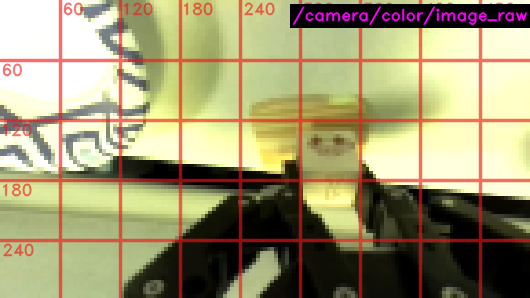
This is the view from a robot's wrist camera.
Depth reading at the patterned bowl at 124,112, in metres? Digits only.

0.134

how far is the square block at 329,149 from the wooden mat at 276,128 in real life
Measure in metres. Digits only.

0.038

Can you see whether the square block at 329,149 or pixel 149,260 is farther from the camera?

pixel 149,260

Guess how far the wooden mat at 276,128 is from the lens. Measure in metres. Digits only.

0.181

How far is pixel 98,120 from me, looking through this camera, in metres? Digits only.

0.157

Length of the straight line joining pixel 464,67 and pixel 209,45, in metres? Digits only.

0.127

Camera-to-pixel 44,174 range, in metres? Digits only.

0.272

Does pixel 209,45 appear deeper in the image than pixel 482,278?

yes

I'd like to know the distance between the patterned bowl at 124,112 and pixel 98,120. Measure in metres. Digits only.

0.033

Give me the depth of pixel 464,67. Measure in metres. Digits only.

0.152

